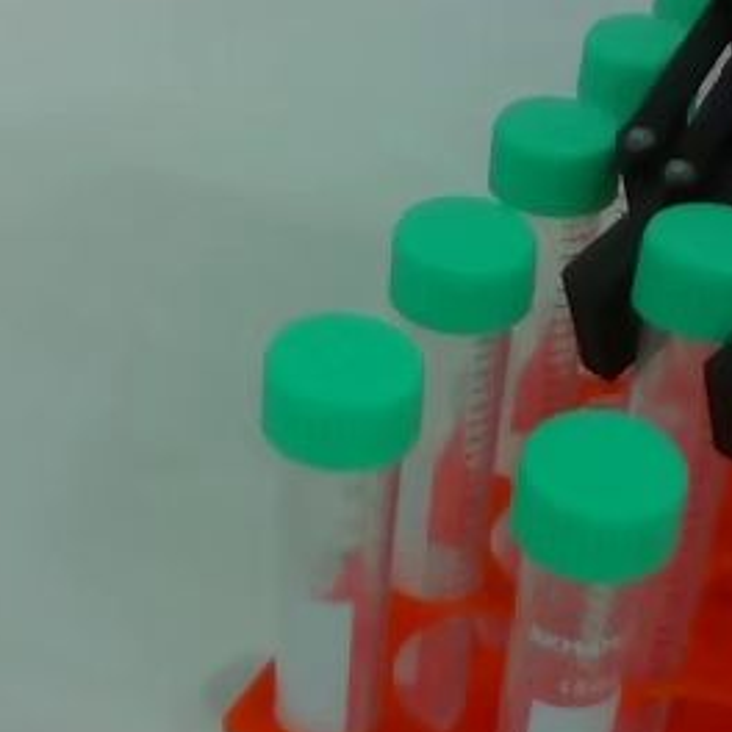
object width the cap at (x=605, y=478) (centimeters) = 2
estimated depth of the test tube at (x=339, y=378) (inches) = 8
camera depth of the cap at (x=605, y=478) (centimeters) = 20
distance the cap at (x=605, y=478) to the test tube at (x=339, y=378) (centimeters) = 4
